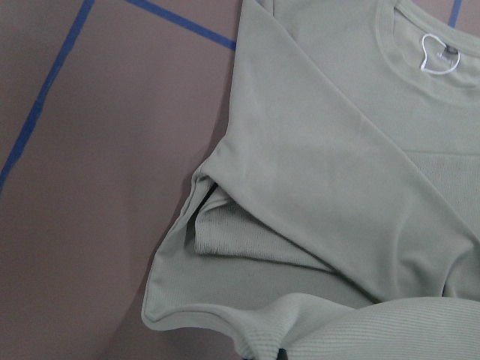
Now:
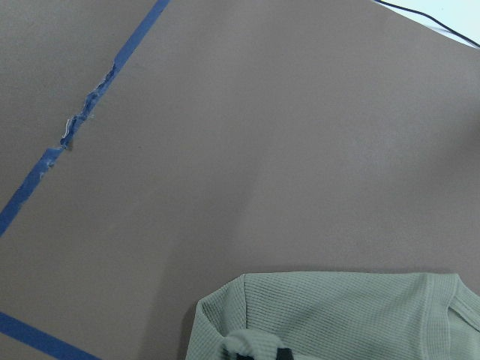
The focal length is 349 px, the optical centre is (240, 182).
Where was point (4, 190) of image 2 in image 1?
out of view
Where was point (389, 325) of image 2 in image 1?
[357, 13]
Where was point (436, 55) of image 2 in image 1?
out of view
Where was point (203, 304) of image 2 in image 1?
out of view
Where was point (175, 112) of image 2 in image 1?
out of view
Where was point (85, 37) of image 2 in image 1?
out of view
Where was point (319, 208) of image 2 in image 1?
out of view
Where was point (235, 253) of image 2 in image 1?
out of view
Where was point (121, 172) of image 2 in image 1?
out of view
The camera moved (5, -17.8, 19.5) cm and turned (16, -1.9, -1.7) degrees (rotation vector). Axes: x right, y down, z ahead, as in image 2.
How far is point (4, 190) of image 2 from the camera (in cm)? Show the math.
Same point in image 1: out of view, so can't triangulate
Depth by eye ≈ 24.1 cm
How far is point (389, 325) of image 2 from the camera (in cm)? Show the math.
Same point in image 1: (357, 13)
Lens distortion: small
Corrected for the turn = (357, 13) rotated by (-16, 1.9, 1.7) degrees = (363, 124)
Parallax in y = 124 - 325 = -201 px
Pixels from centre = 124 - 182 = -58 px
Depth = (focal length * move down - pixels from centre * move ahead) / parallax = (349 * (-17.8) - (-58) * 19.5) / (-201) = (-6212.2 - (-1131)) / (-201) = -5081.2 / (-201) = 25.3 cm
